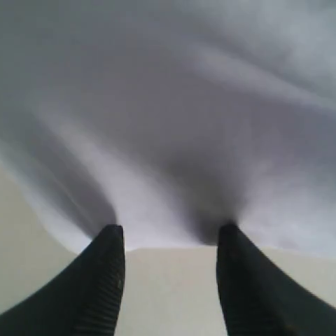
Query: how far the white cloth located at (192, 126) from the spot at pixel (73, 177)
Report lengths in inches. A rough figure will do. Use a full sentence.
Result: The straight-line distance between the white cloth located at (192, 126) and the spot at pixel (73, 177) is 2 inches.
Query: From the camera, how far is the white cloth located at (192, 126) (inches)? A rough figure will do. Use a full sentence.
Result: The white cloth located at (192, 126) is at a depth of 6 inches.
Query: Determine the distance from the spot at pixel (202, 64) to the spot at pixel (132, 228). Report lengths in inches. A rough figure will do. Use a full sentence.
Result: A straight line from the spot at pixel (202, 64) to the spot at pixel (132, 228) would be 3 inches long.
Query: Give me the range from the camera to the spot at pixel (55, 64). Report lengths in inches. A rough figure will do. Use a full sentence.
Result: The distance between the lens and the spot at pixel (55, 64) is 5 inches.
